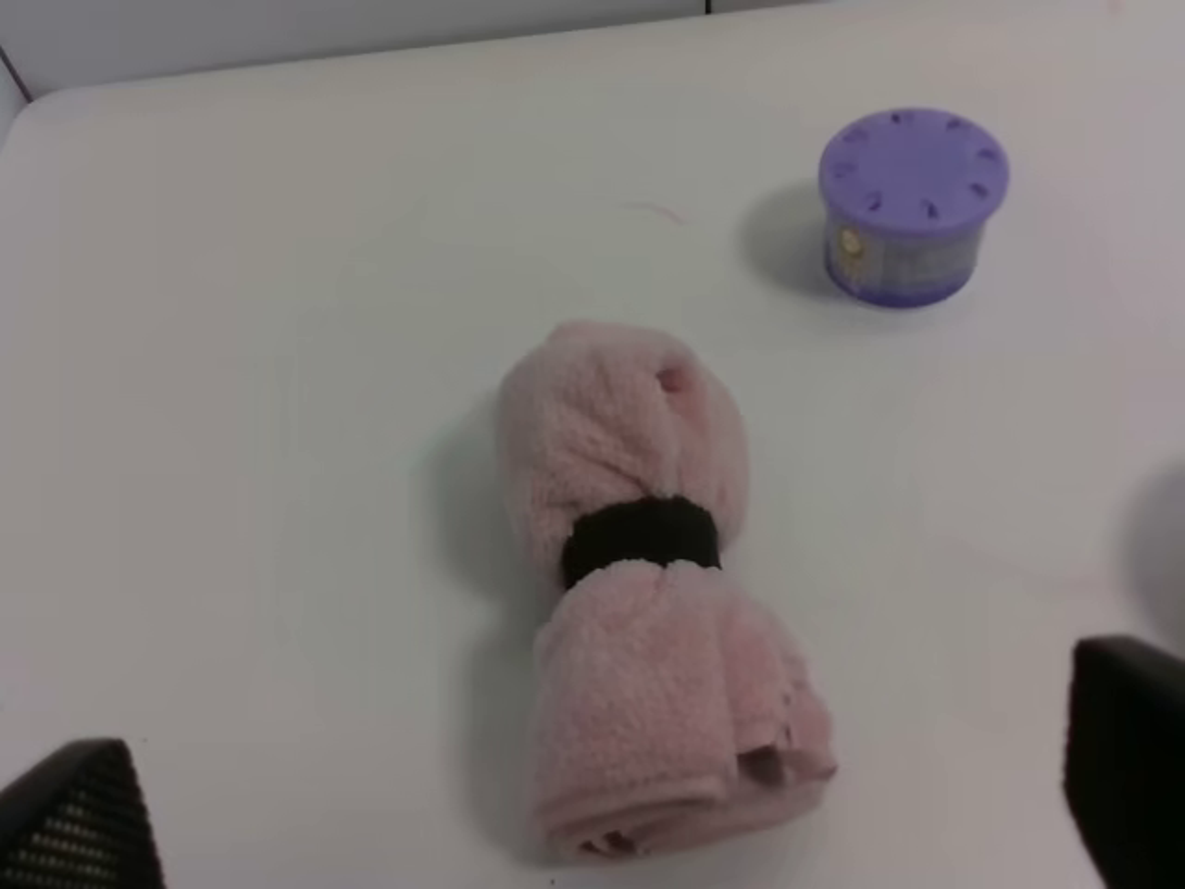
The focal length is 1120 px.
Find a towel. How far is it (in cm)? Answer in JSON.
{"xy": [686, 723], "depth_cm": 30.4}
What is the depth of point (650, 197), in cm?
54.9
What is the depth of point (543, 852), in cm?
35.5
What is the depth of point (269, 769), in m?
0.380
